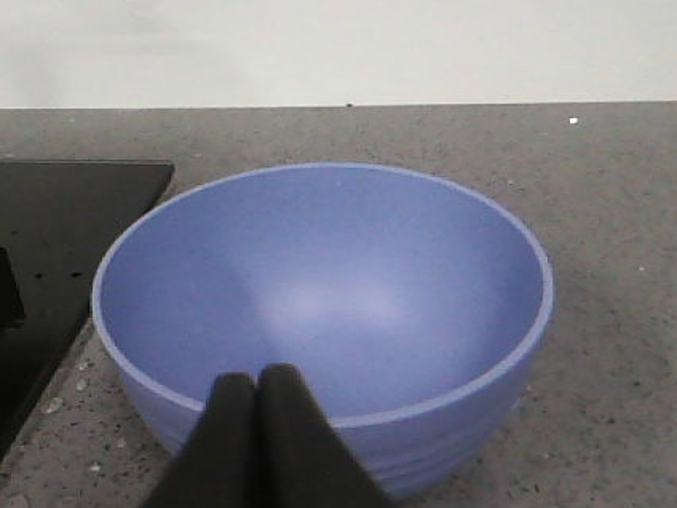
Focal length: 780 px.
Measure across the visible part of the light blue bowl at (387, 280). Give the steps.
True size: about 13.8 cm
Opposite edges: (98, 272), (528, 358)
Size in pixels = sqrt((528 - 98)^2 + (358 - 272)^2) = 439 px
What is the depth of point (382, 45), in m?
0.55
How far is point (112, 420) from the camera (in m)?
0.30
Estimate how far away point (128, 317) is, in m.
0.27
